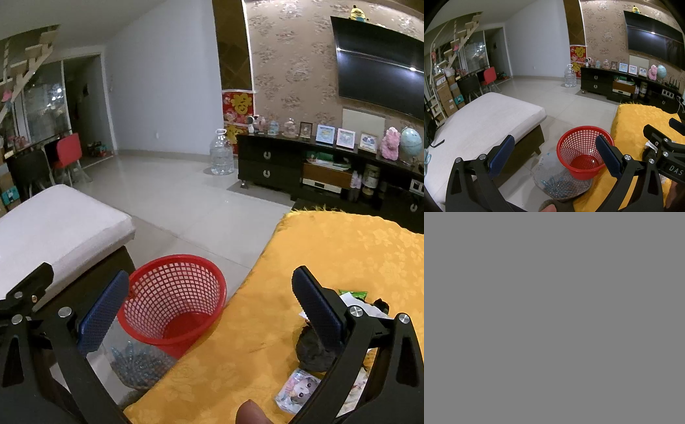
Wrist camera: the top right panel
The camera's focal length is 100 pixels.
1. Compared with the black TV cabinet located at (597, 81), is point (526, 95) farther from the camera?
yes
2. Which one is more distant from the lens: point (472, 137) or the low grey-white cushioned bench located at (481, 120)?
the low grey-white cushioned bench located at (481, 120)
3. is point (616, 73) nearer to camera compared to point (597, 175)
no
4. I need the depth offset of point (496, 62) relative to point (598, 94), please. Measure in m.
2.15 metres
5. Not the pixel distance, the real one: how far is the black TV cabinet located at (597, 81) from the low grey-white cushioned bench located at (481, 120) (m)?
1.43 metres
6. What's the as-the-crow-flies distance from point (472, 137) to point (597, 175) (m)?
0.56 metres
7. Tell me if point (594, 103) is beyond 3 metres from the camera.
no
